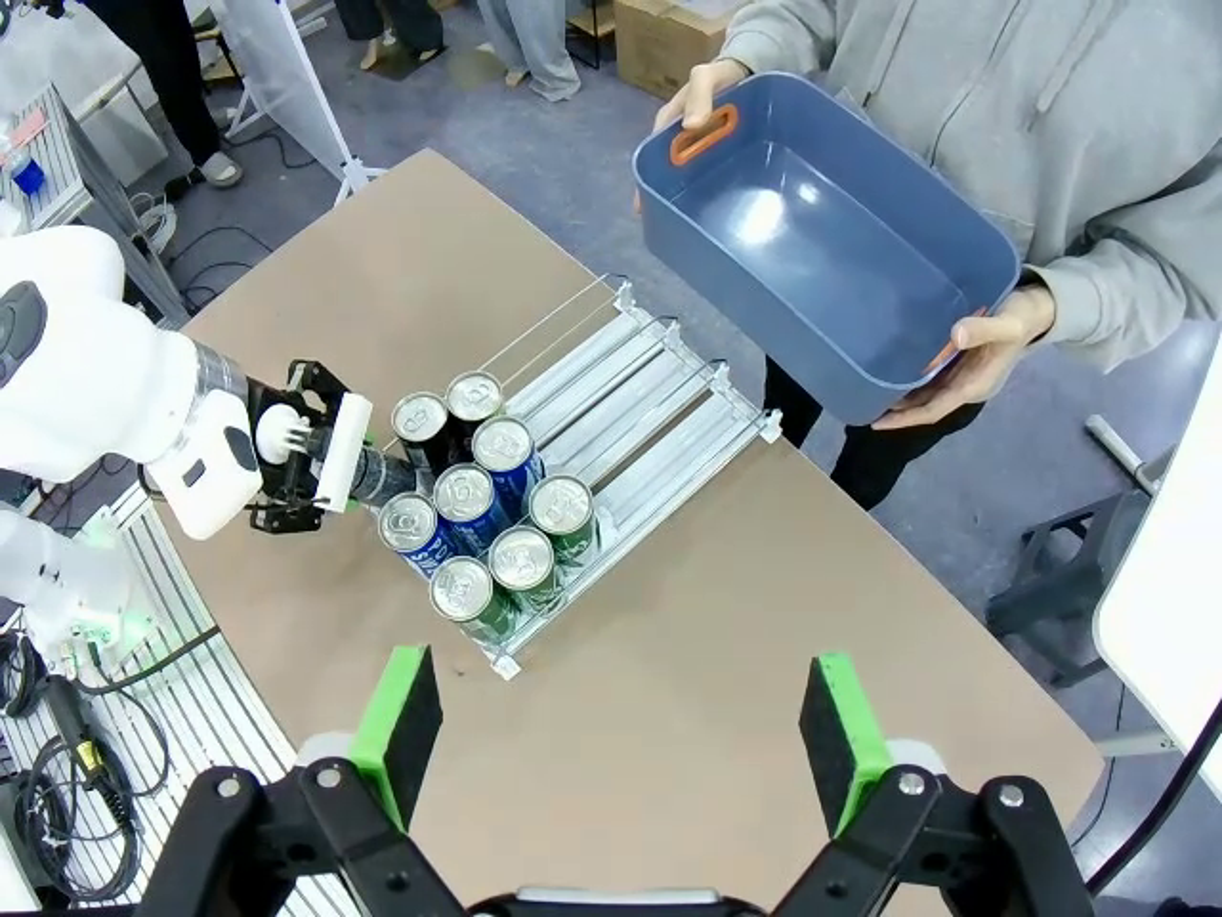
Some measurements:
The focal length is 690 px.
How broad is the green can @ (562, 501)? I need it in meters.
Answer: roughly 0.052 m
